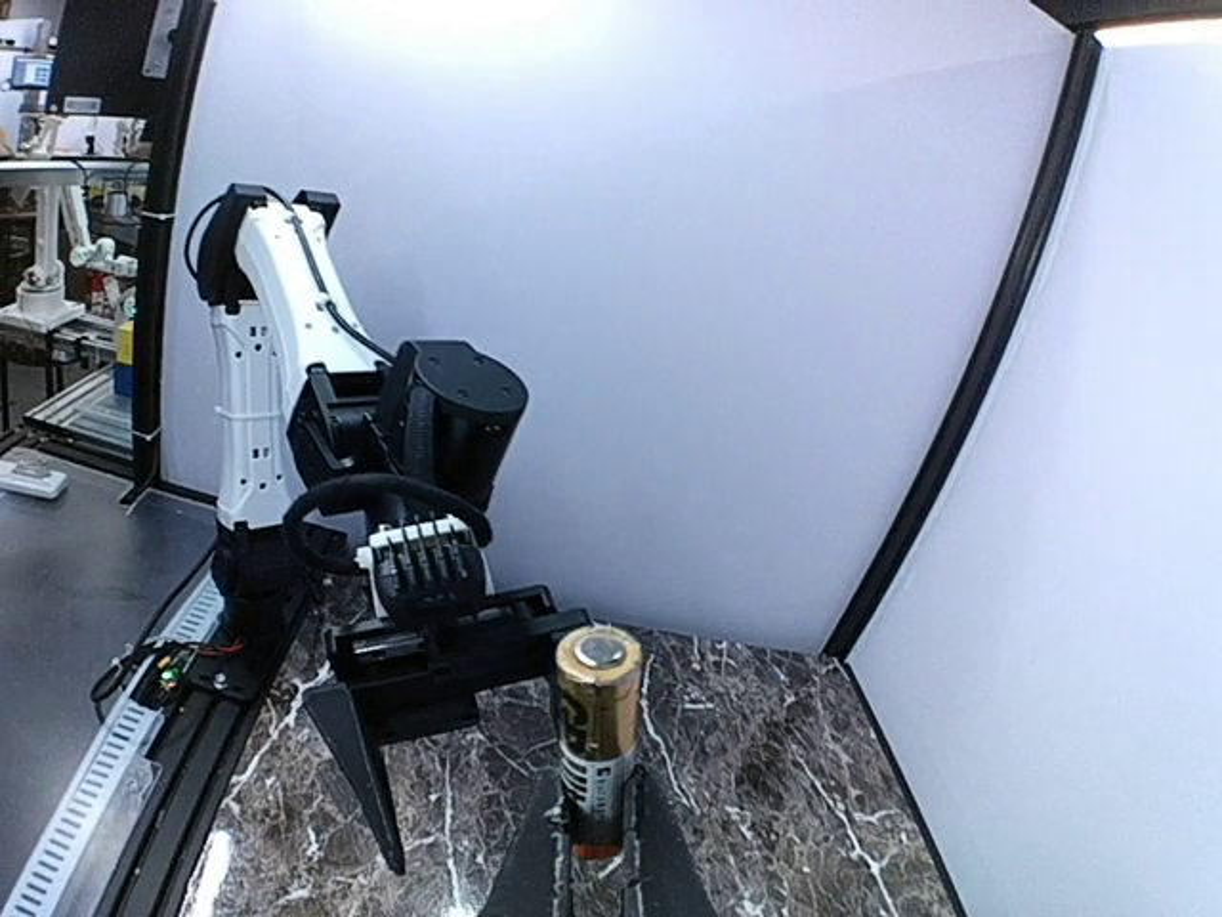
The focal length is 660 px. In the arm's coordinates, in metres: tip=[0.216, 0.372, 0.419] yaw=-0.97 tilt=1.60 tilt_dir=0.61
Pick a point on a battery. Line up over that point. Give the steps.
Battery: pixel (596, 658)
Where the gripper would land: (595, 792)
Error right in the picture: about -0.009 m
Error up in the picture: about 0.000 m
Picture right, in the arm's axes = (cos(yaw), sin(yaw)) = (cos(-0.97), sin(-0.97)) = (0.565, -0.825)
Picture up, in the arm's axes = (-sin(yaw), cos(yaw)) = (0.825, 0.565)
Move = error right * picture right + error up * picture up = -0.009 * (0.565, -0.825) + 0.000 * (0.825, 0.565) = (-0.005, 0.007) m
Target = tip + move = (0.216, 0.372) + (-0.005, 0.007) = (0.211, 0.379) m
Distance to move = sqrt((-0.005)^2 + 0.007^2) = 0.009 m
Lined up before the move (within 0.02 m)? 0.009 < 0.02, so yes
